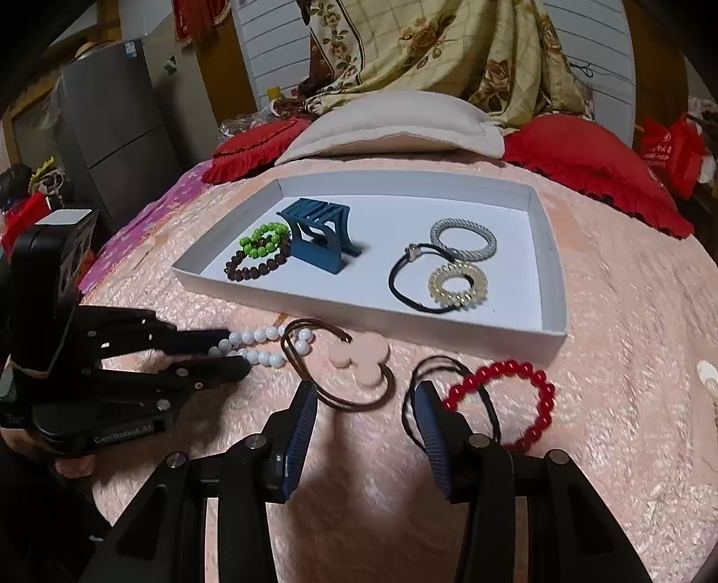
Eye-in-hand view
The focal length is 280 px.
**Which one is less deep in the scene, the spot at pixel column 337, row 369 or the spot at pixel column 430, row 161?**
the spot at pixel column 337, row 369

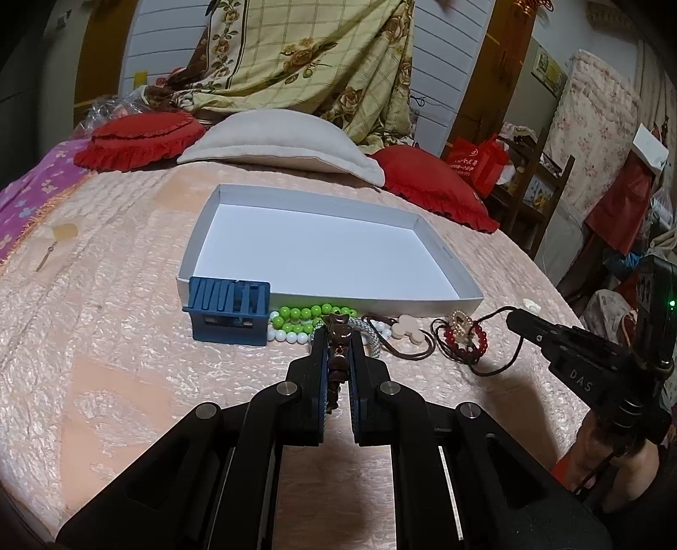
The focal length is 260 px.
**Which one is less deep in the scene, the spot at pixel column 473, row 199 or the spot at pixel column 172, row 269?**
the spot at pixel column 172, row 269

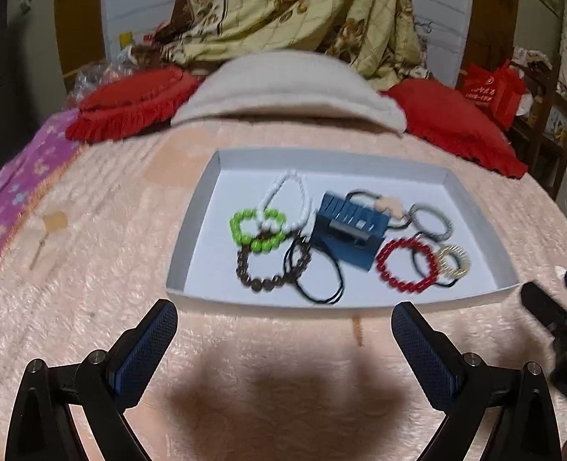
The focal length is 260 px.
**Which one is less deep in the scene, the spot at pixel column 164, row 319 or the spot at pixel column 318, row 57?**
the spot at pixel column 164, row 319

